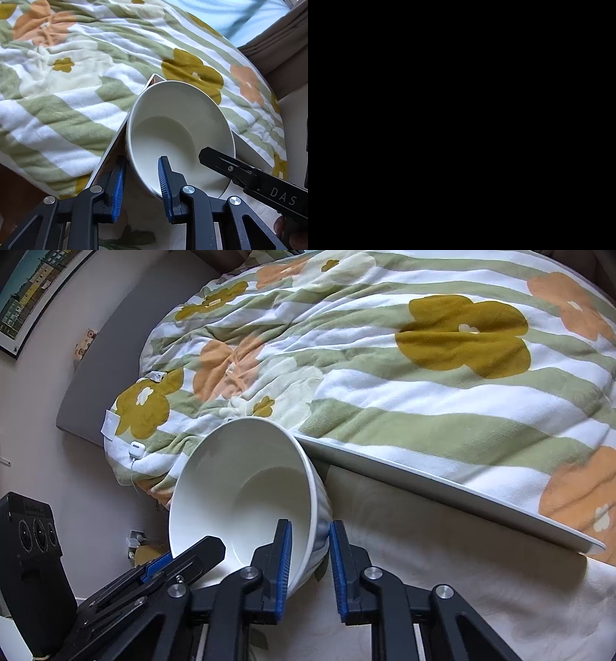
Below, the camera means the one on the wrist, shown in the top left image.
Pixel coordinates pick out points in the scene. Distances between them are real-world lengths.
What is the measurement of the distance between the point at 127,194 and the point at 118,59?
0.40 meters

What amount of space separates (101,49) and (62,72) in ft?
0.46

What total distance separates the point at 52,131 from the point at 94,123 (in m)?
0.10

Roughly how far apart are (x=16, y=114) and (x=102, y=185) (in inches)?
12.64

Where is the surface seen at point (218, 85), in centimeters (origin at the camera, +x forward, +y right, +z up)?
(57.8, 26.4, 15.5)

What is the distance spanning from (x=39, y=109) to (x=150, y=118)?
271mm

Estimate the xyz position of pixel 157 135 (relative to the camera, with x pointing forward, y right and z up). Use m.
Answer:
(0.155, 0.004, -0.010)

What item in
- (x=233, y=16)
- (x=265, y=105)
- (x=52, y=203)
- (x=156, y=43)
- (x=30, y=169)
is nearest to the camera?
(x=52, y=203)

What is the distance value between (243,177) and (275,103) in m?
1.12

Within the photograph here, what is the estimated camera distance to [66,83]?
0.33 m

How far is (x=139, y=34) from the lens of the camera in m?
0.49

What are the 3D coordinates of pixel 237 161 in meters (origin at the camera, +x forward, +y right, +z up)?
(0.119, 0.073, -0.032)

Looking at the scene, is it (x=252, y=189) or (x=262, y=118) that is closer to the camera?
(x=252, y=189)

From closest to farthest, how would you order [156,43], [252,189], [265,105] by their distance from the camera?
[252,189], [156,43], [265,105]

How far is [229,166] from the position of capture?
0.391ft

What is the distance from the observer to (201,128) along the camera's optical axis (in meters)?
0.16

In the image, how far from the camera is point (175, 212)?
0.07m

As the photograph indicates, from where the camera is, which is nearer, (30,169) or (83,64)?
(30,169)

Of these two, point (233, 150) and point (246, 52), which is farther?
point (246, 52)

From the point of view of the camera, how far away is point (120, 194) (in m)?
0.08

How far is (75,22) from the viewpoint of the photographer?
16.16 inches

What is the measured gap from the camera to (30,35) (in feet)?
1.04

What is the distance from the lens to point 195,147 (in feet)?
0.55
